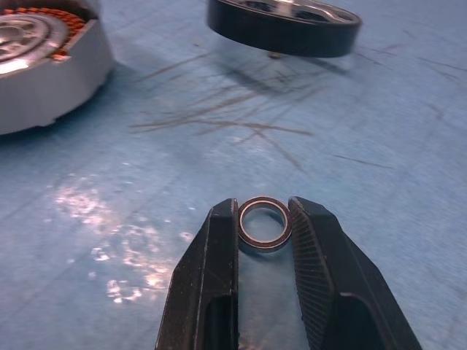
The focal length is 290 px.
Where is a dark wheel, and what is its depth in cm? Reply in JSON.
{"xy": [284, 27], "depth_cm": 13.0}
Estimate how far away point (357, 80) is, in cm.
16.3
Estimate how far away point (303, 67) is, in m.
0.170
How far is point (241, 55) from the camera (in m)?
0.178
